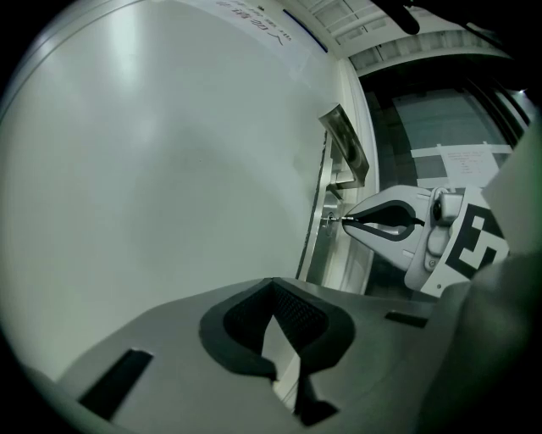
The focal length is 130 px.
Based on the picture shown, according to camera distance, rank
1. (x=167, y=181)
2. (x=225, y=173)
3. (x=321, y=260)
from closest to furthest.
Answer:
(x=167, y=181), (x=225, y=173), (x=321, y=260)

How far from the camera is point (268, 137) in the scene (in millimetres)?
126

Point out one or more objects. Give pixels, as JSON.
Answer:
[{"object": "paper notice", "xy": [468, 162]}]

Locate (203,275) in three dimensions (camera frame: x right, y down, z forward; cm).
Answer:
(-5.5, 4.8, 9.0)

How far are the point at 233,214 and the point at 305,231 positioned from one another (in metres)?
0.102

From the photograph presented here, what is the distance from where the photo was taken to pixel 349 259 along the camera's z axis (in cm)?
20.0

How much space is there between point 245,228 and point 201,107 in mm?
115

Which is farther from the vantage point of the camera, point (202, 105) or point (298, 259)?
point (298, 259)

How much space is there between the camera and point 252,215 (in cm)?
11.8

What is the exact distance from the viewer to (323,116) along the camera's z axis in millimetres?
92

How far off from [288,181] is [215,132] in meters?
0.091

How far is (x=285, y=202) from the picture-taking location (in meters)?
0.144

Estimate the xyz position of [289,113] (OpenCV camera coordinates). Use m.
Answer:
(0.023, -0.141, 0.146)

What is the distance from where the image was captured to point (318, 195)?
180 mm

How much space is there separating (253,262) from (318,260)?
101 mm

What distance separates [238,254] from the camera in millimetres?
110

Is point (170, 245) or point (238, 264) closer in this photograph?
point (170, 245)

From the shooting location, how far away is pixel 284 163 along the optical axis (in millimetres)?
141
